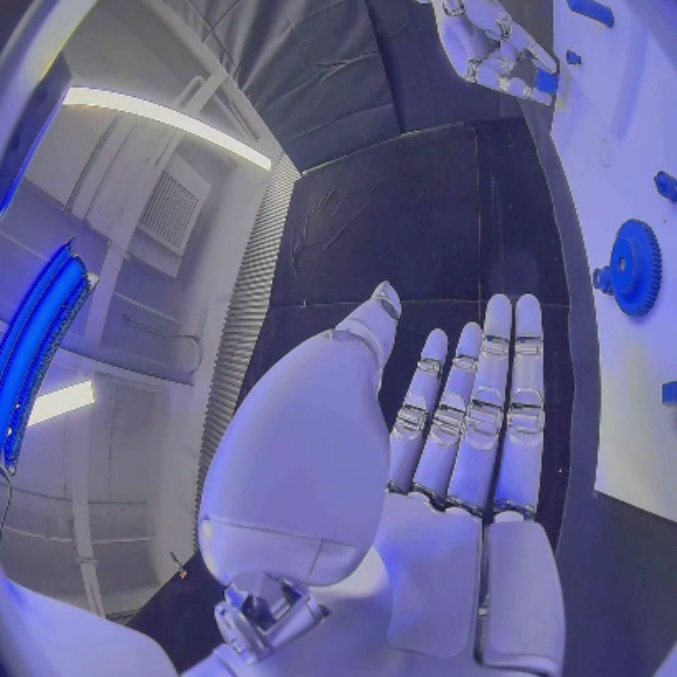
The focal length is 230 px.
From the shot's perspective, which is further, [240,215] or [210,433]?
[240,215]

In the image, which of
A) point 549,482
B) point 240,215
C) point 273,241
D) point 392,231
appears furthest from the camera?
point 240,215

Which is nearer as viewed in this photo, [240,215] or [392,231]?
[392,231]

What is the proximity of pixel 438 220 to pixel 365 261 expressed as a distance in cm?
33.2

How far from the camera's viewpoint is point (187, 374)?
5.062ft

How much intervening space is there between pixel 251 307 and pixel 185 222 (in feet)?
3.70

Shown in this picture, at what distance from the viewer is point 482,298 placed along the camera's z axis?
632mm

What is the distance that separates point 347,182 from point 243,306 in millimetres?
892

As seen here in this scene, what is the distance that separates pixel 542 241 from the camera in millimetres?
546

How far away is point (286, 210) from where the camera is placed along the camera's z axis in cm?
144.3

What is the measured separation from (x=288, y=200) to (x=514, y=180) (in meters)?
1.36

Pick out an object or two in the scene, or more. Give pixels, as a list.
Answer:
- gear [633,265]

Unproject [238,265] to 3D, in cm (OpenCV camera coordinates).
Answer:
(-81.3, -48.3, 170.4)

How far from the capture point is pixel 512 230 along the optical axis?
2.028 ft

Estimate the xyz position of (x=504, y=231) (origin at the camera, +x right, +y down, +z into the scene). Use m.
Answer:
(0.586, -0.326, 0.635)

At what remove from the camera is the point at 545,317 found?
50.0 centimetres

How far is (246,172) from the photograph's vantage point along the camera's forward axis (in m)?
1.86

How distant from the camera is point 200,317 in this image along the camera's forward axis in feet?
5.33
